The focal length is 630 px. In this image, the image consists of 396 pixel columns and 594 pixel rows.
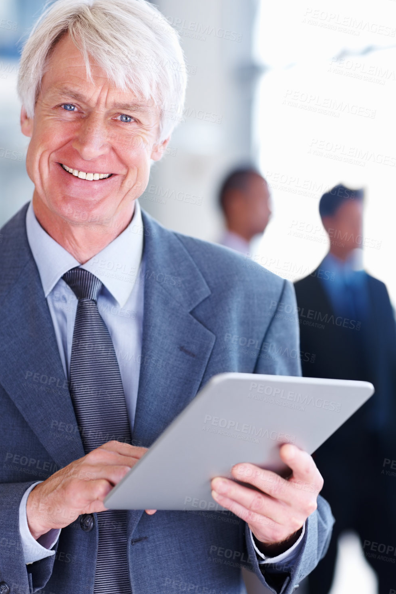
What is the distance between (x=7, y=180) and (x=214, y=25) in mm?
2009

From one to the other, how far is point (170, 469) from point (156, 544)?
0.37 metres

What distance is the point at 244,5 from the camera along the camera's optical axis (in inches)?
164

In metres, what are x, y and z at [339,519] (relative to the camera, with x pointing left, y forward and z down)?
(-0.53, 2.36, 0.83)

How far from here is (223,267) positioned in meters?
1.51

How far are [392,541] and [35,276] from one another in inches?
66.7

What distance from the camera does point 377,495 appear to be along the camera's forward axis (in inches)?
91.3

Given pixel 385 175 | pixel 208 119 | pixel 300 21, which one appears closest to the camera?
pixel 385 175

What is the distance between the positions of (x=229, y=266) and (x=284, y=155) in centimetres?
246

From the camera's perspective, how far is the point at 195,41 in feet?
13.9

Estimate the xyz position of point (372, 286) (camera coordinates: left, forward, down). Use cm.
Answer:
(-65, 235, -4)

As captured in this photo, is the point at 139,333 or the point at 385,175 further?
the point at 385,175

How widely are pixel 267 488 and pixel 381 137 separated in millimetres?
2244

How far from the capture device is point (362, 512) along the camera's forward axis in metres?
2.33

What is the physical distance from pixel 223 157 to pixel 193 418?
366 cm

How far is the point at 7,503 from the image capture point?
1.15 m

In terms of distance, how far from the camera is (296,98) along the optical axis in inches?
143

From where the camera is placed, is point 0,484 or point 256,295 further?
point 256,295

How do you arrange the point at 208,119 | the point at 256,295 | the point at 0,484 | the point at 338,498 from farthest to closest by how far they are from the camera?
the point at 208,119 > the point at 338,498 > the point at 256,295 > the point at 0,484

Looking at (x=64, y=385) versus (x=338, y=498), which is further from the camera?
(x=338, y=498)

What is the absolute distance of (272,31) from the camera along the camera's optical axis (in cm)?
395

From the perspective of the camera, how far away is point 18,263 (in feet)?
4.51

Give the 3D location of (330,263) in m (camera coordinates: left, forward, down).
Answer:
(-0.52, 2.48, -0.13)
